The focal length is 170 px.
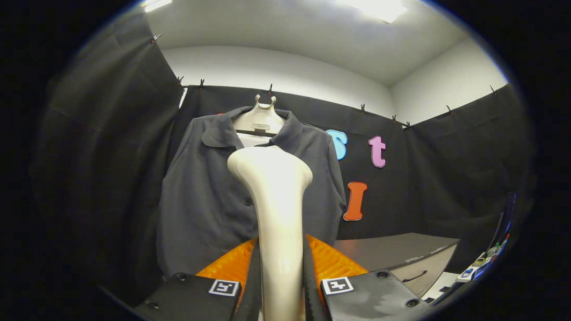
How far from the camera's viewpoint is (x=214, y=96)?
1.27 metres

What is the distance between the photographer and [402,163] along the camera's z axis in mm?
1346

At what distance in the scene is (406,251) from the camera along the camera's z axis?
38.8 centimetres

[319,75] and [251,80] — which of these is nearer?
[251,80]

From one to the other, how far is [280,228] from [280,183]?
4.2 centimetres

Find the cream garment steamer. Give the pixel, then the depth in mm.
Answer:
(276, 223), 115 mm

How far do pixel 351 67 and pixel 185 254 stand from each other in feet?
10.46

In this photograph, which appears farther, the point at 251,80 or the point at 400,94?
the point at 400,94

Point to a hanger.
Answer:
[259,120]

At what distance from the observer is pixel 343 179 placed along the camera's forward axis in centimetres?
119.3

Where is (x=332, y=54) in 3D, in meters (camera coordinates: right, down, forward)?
(0.744, -1.950, 2.120)

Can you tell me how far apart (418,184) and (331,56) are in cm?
242.0

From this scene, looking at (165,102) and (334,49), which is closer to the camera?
(165,102)

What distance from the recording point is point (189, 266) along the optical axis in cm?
26.6

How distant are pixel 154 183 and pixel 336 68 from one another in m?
2.94

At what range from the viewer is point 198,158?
38.5 centimetres

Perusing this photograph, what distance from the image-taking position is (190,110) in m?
1.21

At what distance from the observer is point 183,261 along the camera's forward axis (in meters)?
0.27

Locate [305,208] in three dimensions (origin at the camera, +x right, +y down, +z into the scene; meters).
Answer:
(0.049, 0.131, 0.388)

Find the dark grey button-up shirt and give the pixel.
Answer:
[206,197]
